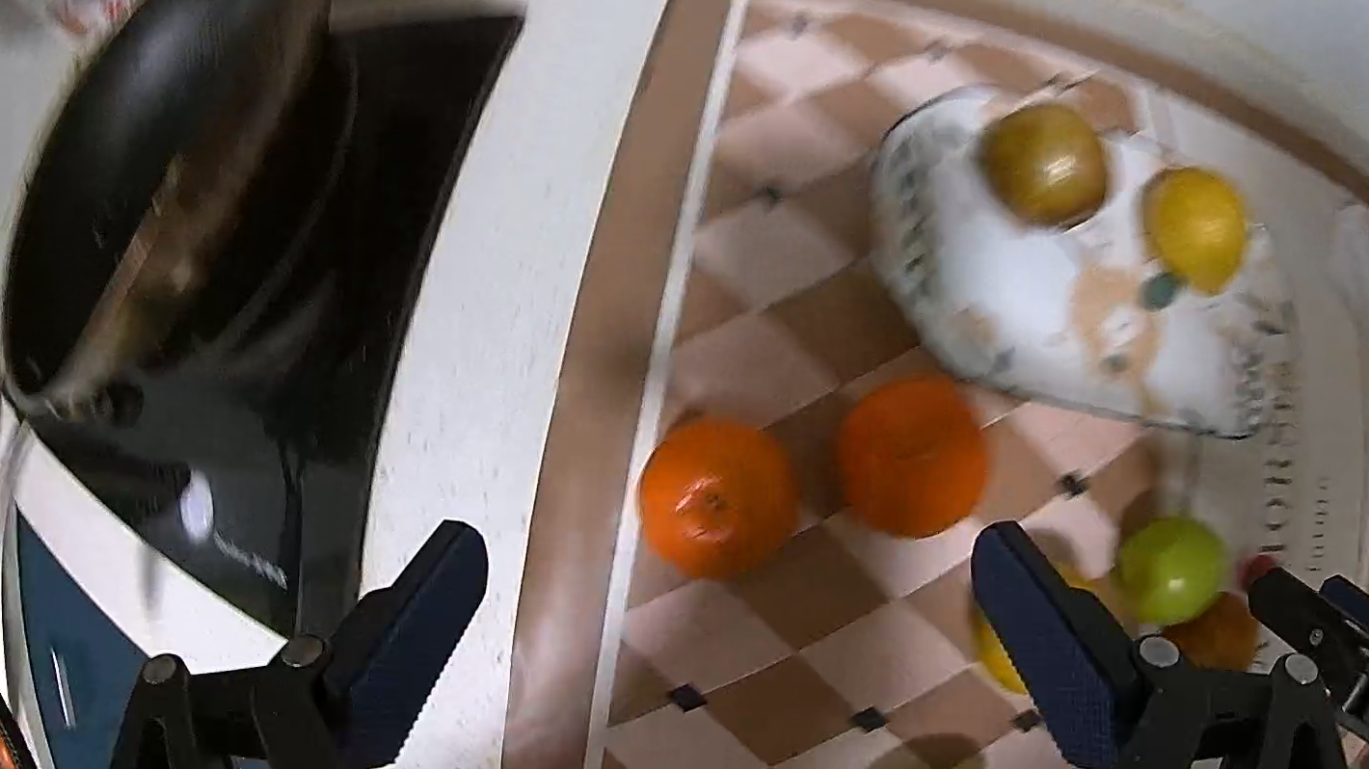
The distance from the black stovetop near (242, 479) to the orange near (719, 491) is 29.0 centimeters.
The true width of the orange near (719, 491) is 6.2 centimeters.
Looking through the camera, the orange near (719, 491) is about 21.6 centimeters away.
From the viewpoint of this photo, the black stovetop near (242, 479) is 25.9 centimeters away.
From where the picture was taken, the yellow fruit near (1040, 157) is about 22.7 centimeters away.
